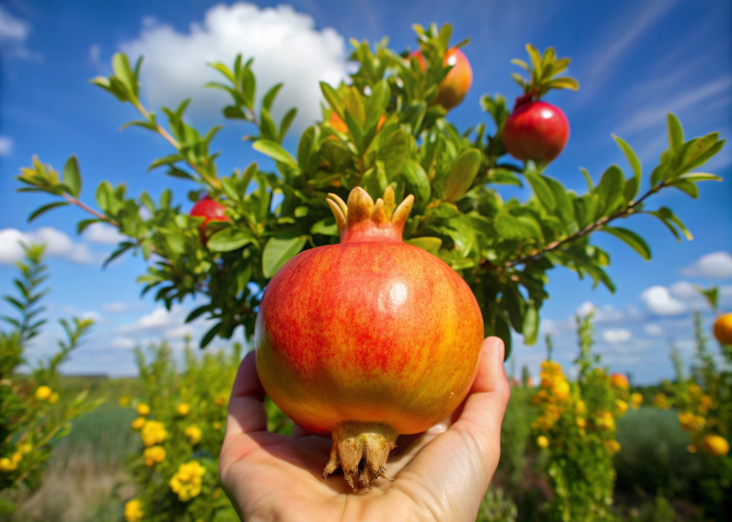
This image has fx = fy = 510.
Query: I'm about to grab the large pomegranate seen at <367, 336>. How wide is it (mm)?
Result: 88 millimeters.
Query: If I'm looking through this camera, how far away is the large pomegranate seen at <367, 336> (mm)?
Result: 189 millimeters.
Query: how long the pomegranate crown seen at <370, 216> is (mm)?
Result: 34 millimeters.
